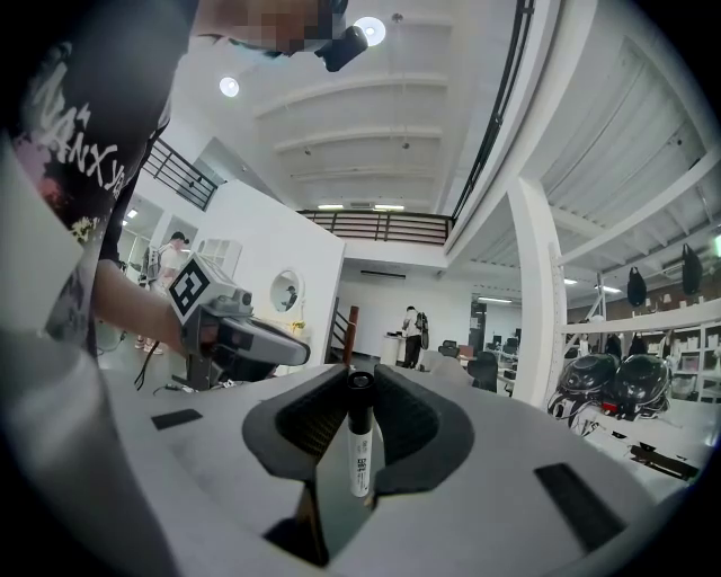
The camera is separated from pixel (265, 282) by 92.7 inches.
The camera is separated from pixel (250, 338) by 5.9 inches.
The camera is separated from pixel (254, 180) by 217.2 inches.
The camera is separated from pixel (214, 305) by 6.0 inches.
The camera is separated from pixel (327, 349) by 83.5 inches.
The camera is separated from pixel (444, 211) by 226.4 inches.
